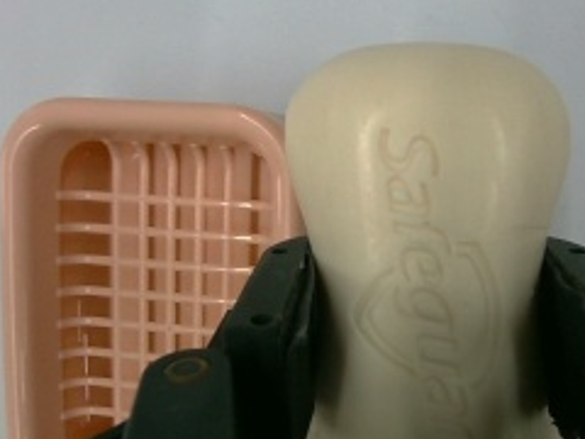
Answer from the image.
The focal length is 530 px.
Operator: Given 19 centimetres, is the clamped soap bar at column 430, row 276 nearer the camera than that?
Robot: yes
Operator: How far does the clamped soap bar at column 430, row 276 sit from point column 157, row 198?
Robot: roughly 11 centimetres
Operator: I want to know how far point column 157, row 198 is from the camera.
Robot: Its depth is about 17 centimetres.
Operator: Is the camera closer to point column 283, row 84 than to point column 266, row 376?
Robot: no
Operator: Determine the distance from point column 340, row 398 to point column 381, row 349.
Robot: Looks like 1 centimetre.
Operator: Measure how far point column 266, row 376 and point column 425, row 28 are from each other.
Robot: Estimated: 13 centimetres.
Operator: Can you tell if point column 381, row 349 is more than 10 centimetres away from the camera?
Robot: no
